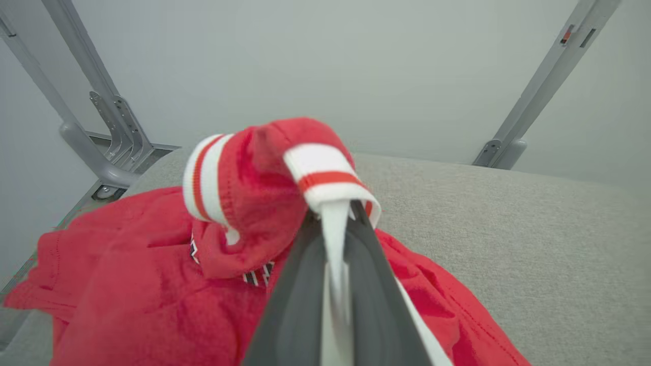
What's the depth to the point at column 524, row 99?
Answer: 52.3 cm
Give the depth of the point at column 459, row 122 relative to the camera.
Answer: 57.8 cm
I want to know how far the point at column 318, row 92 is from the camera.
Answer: 56.2 cm
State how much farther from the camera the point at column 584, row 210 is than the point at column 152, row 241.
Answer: 11.4 cm
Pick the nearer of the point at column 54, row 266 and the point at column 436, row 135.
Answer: the point at column 54, row 266
